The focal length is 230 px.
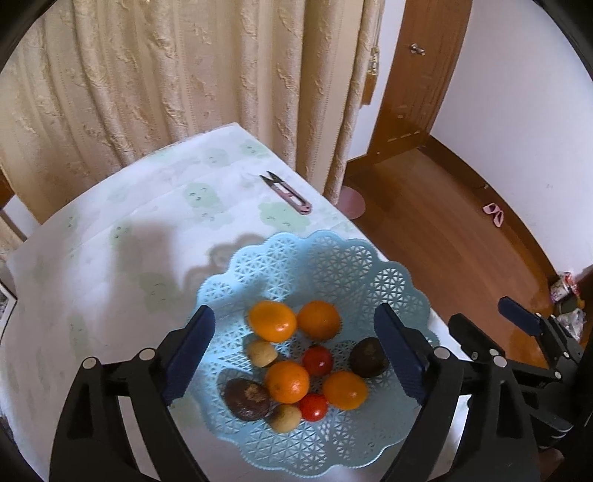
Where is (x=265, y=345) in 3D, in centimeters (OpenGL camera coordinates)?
(-2.5, -8.8, -18.3)

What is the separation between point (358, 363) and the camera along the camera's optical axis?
0.176 meters

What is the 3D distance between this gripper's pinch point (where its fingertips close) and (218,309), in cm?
8.8

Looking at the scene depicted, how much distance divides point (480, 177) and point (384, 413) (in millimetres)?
2228

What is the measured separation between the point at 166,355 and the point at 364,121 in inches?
53.44

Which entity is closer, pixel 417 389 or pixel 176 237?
pixel 417 389

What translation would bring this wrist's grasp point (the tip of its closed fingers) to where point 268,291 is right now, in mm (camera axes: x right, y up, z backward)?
(-25, -12, -88)

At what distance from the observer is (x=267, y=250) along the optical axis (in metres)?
0.208

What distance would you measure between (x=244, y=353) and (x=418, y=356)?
16.3 cm

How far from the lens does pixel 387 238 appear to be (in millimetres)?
1202

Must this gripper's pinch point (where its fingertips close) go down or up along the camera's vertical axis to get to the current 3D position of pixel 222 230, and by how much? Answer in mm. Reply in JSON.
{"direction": "up", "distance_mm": 52}

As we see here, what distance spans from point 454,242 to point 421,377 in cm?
154.7

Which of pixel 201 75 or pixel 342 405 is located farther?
pixel 201 75

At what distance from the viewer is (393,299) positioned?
20.2 cm

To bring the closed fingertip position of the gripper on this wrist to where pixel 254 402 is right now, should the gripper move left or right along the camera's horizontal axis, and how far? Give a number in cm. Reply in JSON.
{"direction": "left", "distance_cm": 3.0}

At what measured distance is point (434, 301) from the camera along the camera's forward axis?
1004mm

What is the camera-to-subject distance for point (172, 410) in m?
0.154

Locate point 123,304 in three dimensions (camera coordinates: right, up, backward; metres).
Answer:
(-0.203, -0.072, -0.208)

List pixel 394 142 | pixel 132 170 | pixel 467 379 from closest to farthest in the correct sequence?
pixel 467 379 < pixel 132 170 < pixel 394 142

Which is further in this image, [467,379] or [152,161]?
[152,161]

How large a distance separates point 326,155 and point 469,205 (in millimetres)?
1440

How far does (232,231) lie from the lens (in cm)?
27.4

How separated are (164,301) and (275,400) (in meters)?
0.157

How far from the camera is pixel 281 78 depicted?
561 mm

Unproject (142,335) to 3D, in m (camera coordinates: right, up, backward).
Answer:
(-0.166, -0.099, -0.193)

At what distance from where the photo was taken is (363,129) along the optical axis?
46.35 inches

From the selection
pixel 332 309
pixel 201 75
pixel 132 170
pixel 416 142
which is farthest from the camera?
pixel 416 142
